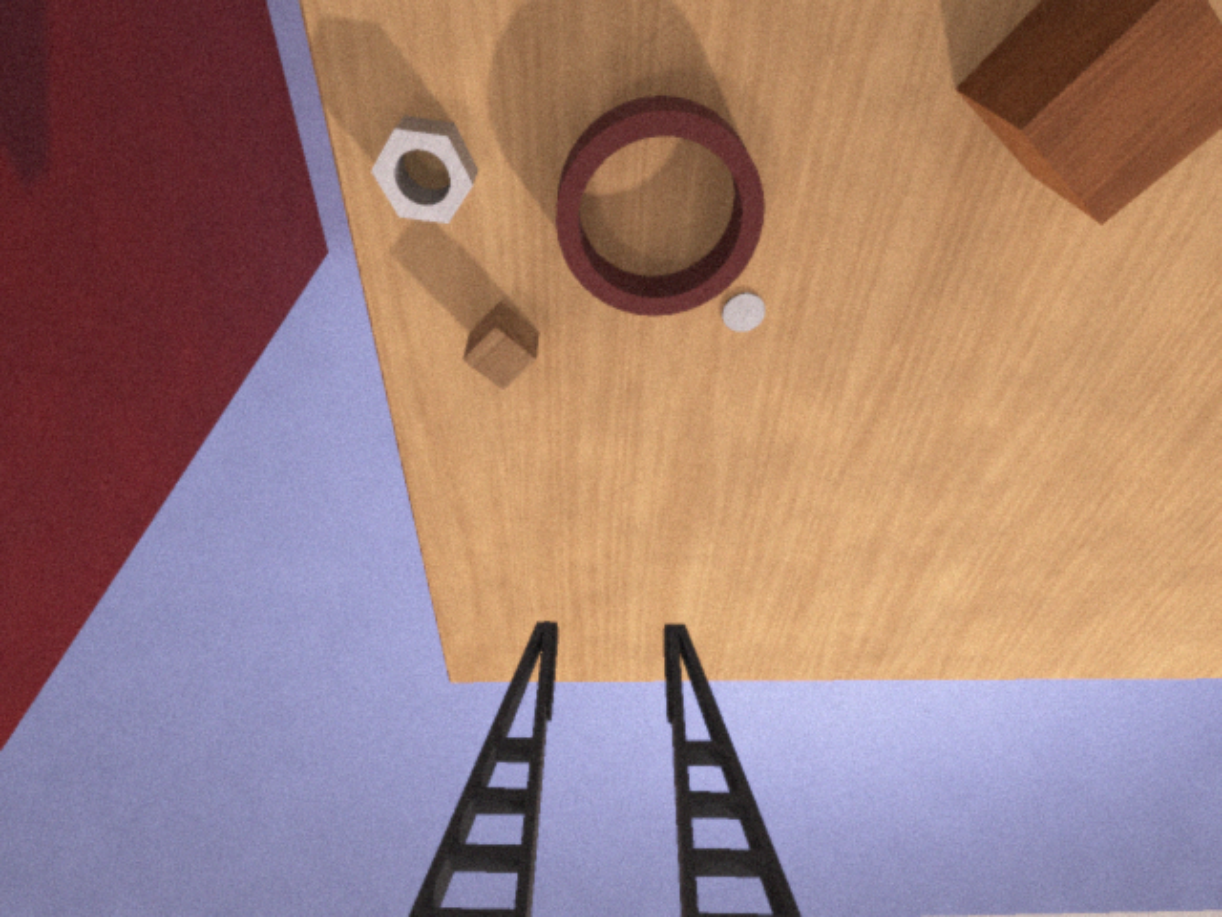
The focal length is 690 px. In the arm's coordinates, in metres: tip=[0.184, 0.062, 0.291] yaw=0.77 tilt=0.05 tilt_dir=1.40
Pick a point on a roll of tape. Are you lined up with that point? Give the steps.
Roll of tape: at (707, 268)
Going straight down, the gripper lands at: (596, 164)
Offset right in the picture ≈ 0.056 m
Offset up in the picture ≈ -0.054 m
Picture right, in the arm's axes = (cos(yaw), sin(yaw)) = (cos(0.77), sin(0.77)) = (0.718, 0.696)
Picture up, in the arm's axes = (-sin(yaw), cos(yaw)) = (-0.696, 0.718)
Move = offset right * picture right + offset up * picture up = 0.056 * (0.718, 0.696) + (-0.054) * (-0.696, 0.718) = (0.078, 0.000) m
New position = tip + move = (0.184, 0.062) + (0.078, 0.000) = (0.262, 0.062) m
Length of the move = sqrt(0.078^2 + 0.000^2) = 0.078 m
Lined up (within 0.02 m)? 0.078 >= 0.02, so no
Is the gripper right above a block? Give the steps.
Block: at (1102, 94)
Going straight down, the gripper lands at: (596, 164)
Offset right in the picture ≈ 0.186 m
Offset up in the picture ≈ 0.037 m
Picture right, in the arm's axes = (cos(yaw), sin(yaw)) = (cos(0.77), sin(0.77)) = (0.718, 0.696)
Picture up, in the arm's axes = (-sin(yaw), cos(yaw)) = (-0.696, 0.718)
Move = offset right * picture right + offset up * picture up = 0.186 * (0.718, 0.696) + 0.037 * (-0.696, 0.718) = (0.108, 0.156) m
New position = tip + move = (0.184, 0.062) + (0.108, 0.156) = (0.292, 0.218) m
Length of the move = sqrt(0.108^2 + 0.156^2) = 0.190 m
Lined up (within 0.02 m)? 0.190 >= 0.02, so no
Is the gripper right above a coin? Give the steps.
Coin: at (743, 312)
Going straight down, the gripper lands at: (596, 164)
Offset right in the picture ≈ 0.081 m
Offset up in the picture ≈ -0.085 m
Picture right, in the arm's axes = (cos(yaw), sin(yaw)) = (cos(0.77), sin(0.77)) = (0.718, 0.696)
Picture up, in the arm's axes = (-sin(yaw), cos(yaw)) = (-0.696, 0.718)
Move = offset right * picture right + offset up * picture up = 0.081 * (0.718, 0.696) + (-0.085) * (-0.696, 0.718) = (0.117, -0.005) m
New position = tip + move = (0.184, 0.062) + (0.117, -0.005) = (0.301, 0.057) m
Length of the move = sqrt(0.117^2 + (-0.005)^2) = 0.117 m
Lined up (within 0.02 m)? 0.117 >= 0.02, so no
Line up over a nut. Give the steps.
Nut: at (407, 188)
Going straight down, the gripper lands at: (596, 164)
Offset right in the picture ≈ -0.087 m
Offset up in the picture ≈ -0.015 m
Picture right, in the arm's axes = (cos(yaw), sin(yaw)) = (cos(0.77), sin(0.77)) = (0.718, 0.696)
Picture up, in the arm's axes = (-sin(yaw), cos(yaw)) = (-0.696, 0.718)
Move = offset right * picture right + offset up * picture up = -0.087 * (0.718, 0.696) + (-0.015) * (-0.696, 0.718) = (-0.052, -0.071) m
New position = tip + move = (0.184, 0.062) + (-0.052, -0.071) = (0.132, -0.009) m
Length of the move = sqrt((-0.052)^2 + (-0.071)^2) = 0.088 m
Lined up already (within 0.02 m)? 0.088 >= 0.02, so no
